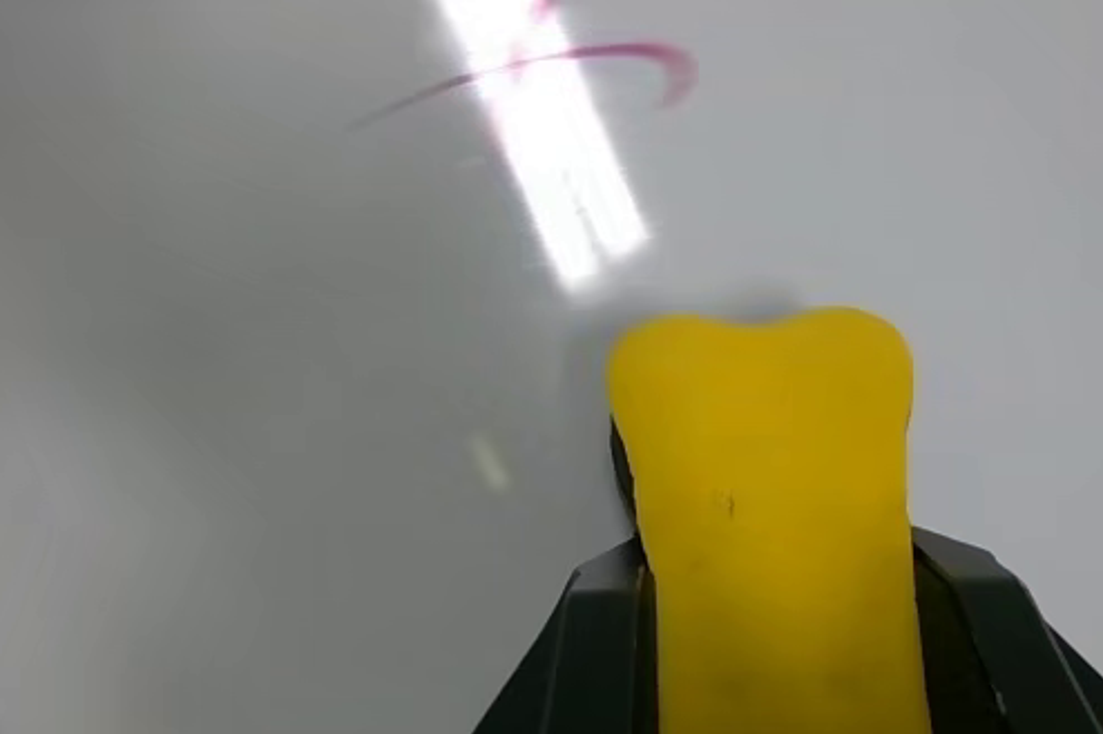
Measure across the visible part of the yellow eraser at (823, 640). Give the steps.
True size ~ 2.4 cm
Edges: (660, 653), (918, 633)
Size in the image = sqrt((918 - 660)**2 + (653 - 633)**2) = 259 px
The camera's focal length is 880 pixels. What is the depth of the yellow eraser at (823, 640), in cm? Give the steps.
Depth = focal length * true size / size in the image = 880 * 2.4 / 259 = 8.2 cm
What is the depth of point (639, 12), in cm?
11.4
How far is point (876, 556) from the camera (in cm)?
8.5
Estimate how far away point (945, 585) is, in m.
0.081
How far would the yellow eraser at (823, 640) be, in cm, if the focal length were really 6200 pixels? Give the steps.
Depth = focal length * true size / size in the image = 6200 * 2.4 / 259 = 57.5 cm
